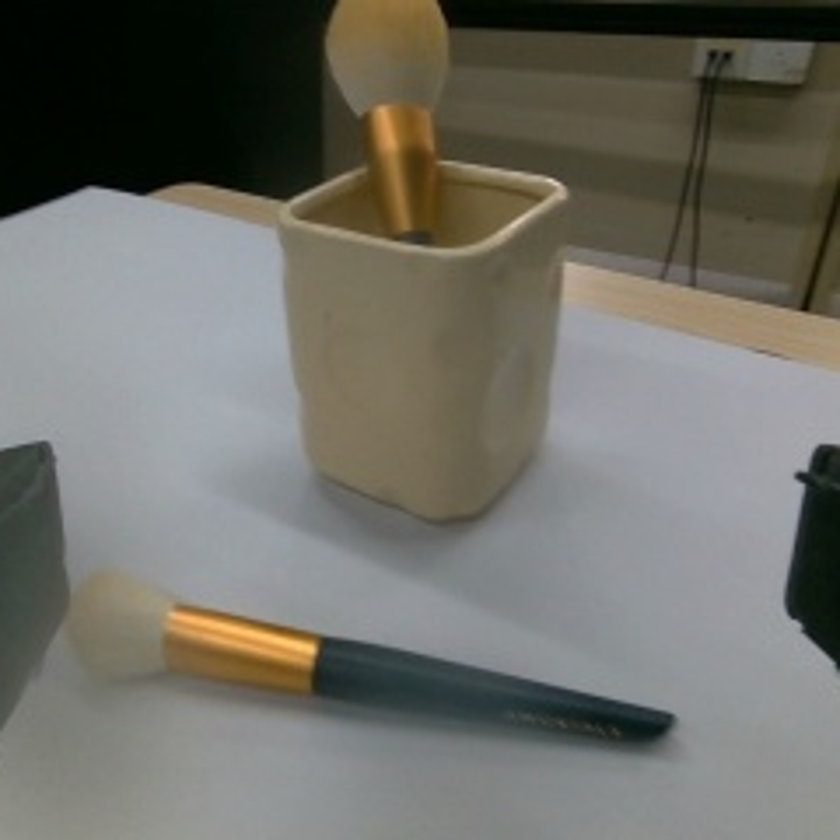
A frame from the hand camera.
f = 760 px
1. Were the photo printed and hung upside down on a wall, which of the cup or the gold ferrule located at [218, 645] would be seen nearer the floor? Return JSON.
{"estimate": "the cup"}
2. After spinning the image a half circle, would the gold ferrule lie left or right of centre? Return JSON.
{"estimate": "right"}
3. Would lifting the gold ferrule straight up in the picture leave it on the left side of the image? Return JSON.
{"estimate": "yes"}
4. Scanning upward from the bottom edge of the image, which of the gold ferrule or the cup do you hit last? Return JSON.
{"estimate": "the cup"}
